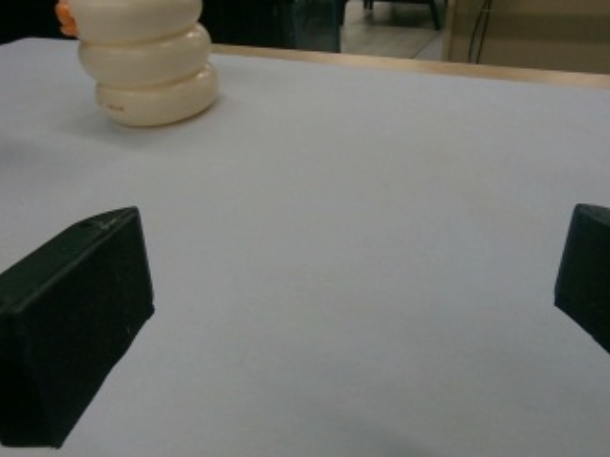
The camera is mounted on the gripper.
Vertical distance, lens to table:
5.5 inches
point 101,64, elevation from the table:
2.1 inches
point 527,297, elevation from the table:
0.0 inches
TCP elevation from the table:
2.5 inches
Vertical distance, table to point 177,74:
1.5 inches
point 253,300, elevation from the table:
0.0 inches
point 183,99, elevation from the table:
0.7 inches
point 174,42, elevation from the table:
2.4 inches
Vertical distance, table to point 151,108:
0.7 inches
